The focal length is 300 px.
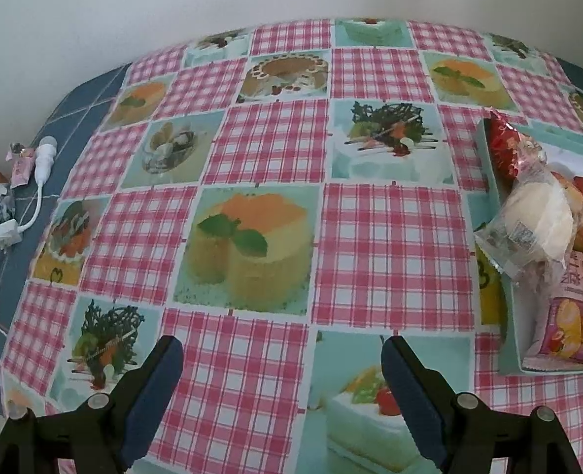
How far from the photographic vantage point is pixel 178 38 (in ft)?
1.592

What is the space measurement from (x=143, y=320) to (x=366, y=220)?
206 millimetres

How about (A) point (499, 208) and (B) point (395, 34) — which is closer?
(A) point (499, 208)

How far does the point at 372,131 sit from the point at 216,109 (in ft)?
0.643

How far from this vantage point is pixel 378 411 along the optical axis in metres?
0.169

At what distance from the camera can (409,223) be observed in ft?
0.760

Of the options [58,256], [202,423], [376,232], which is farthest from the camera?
[58,256]

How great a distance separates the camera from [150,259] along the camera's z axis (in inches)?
10.26

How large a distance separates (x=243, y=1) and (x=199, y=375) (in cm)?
56.8

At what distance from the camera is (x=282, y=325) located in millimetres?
211

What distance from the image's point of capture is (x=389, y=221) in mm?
236

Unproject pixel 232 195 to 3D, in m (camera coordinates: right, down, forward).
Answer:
(-0.055, -0.039, 0.276)

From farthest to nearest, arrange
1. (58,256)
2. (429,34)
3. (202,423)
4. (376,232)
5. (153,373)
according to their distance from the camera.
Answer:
(429,34) → (58,256) → (376,232) → (202,423) → (153,373)

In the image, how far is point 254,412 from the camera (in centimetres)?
18.0

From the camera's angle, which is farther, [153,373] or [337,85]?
[337,85]

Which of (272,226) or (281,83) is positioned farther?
(281,83)

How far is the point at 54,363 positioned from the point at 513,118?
579mm

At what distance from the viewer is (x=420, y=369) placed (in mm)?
83

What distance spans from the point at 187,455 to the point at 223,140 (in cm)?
30.4

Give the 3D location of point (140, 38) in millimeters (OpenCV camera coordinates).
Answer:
(-313, -432, 482)

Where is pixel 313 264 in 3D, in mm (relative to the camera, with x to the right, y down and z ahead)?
(17, 21, 231)

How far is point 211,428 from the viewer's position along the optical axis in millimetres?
176

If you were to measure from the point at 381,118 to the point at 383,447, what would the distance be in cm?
29.7
